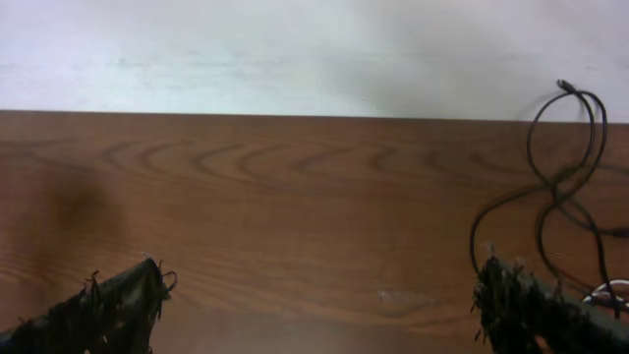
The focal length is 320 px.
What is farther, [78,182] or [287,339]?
[78,182]

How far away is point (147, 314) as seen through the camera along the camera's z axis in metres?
0.09

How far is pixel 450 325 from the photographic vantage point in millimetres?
443

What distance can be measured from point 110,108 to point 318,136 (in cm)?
44.0

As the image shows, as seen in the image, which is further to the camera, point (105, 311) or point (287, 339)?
point (287, 339)

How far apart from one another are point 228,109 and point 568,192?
0.59 metres

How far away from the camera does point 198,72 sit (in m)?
0.53

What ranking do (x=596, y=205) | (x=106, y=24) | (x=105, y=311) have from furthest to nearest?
(x=596, y=205) → (x=106, y=24) → (x=105, y=311)

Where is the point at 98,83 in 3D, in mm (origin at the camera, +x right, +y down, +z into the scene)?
(-392, -171, 582)

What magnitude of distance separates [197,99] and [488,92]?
50.1 cm

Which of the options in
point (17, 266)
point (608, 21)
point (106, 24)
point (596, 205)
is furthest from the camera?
point (17, 266)

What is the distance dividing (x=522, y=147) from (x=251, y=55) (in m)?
0.47

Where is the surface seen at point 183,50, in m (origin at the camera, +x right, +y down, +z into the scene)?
(-0.195, -0.190, 0.482)

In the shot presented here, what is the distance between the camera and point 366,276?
1.589 ft

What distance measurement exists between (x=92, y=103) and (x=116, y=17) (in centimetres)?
28.5

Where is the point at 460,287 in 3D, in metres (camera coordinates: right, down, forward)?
(0.216, 0.163, 0.461)

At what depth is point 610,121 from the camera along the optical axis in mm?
525

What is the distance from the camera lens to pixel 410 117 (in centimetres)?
57.2

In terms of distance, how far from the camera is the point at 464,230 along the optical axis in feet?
1.61

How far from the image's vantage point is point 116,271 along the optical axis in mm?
538

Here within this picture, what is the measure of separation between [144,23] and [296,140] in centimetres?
29.4

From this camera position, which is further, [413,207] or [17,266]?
[17,266]

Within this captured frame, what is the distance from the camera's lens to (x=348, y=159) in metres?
0.56
